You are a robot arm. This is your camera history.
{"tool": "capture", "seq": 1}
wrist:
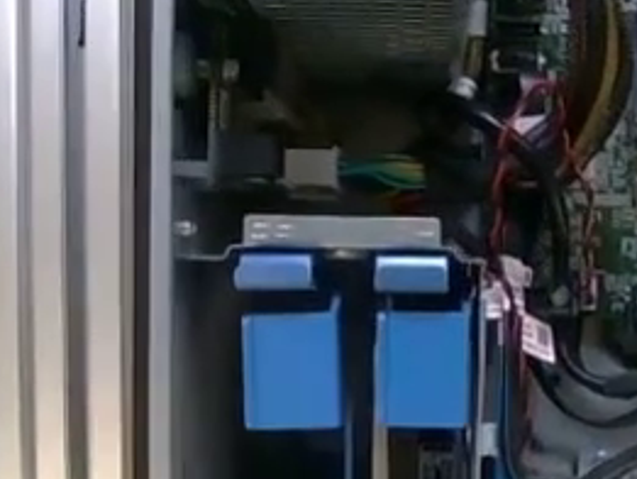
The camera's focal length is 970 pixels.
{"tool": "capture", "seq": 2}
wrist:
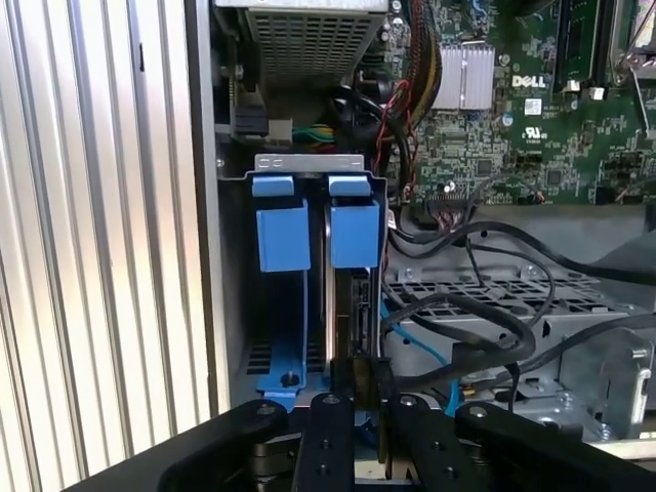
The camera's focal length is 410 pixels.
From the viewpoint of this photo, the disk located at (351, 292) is 0.182 m away.
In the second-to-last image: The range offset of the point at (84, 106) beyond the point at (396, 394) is 0.161 m.
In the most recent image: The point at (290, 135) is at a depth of 0.218 m.
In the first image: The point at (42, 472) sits 0.376 m from the camera.
